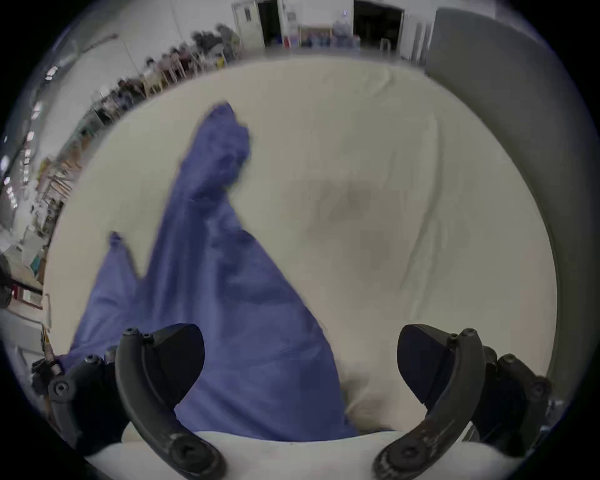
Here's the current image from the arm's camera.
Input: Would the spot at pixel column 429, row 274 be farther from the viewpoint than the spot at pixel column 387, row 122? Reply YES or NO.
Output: NO
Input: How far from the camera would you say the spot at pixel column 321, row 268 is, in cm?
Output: ~15.7 cm
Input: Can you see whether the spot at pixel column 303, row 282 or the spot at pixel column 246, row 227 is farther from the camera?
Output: the spot at pixel column 246, row 227
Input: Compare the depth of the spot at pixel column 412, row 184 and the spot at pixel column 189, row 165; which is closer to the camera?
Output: the spot at pixel column 412, row 184
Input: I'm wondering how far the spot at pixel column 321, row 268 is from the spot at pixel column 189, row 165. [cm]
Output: ~24.6 cm
